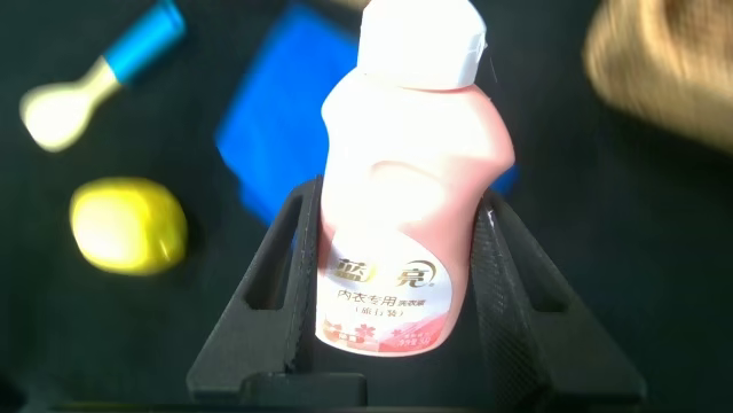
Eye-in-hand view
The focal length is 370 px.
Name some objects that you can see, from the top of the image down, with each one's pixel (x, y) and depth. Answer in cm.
brown woven basket: [667, 63], 16.0 cm
blue cloth: [273, 135], 22.1 cm
yellow lemon: [136, 226], 25.0 cm

